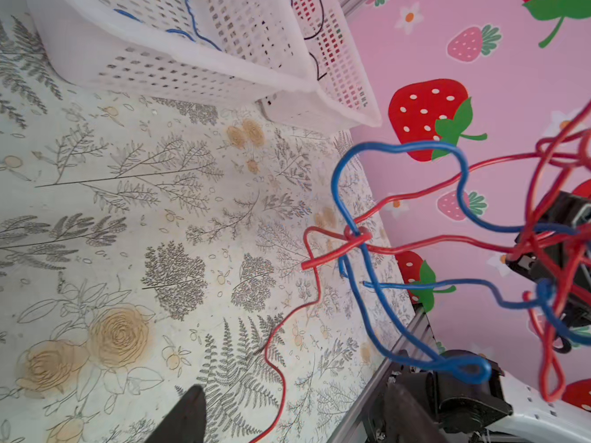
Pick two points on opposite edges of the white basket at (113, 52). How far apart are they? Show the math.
Actual span ~ 24.5 cm
Opposite edges: (37, 28), (299, 28)
Span in pixels = 299 - 37 = 262 px
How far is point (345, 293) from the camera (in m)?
0.47
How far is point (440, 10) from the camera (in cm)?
65.1
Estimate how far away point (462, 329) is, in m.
0.69
